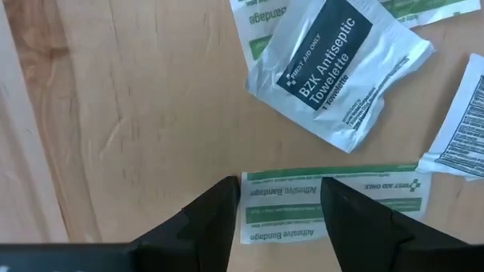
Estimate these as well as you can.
Query: In the camera's view, shifting the gripper which way, right or left, would widen the sideways gap to the white antiseptic packet near [470, 152]? Answer in JSON.
Result: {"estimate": "left"}
Query: Splitting the image with a vertical line between the white antiseptic packet near [470, 152] and the pale-green strip near [381, 170], is the pale-green strip near [381, 170] in the right or left part? Answer in JSON.
Result: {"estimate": "left"}
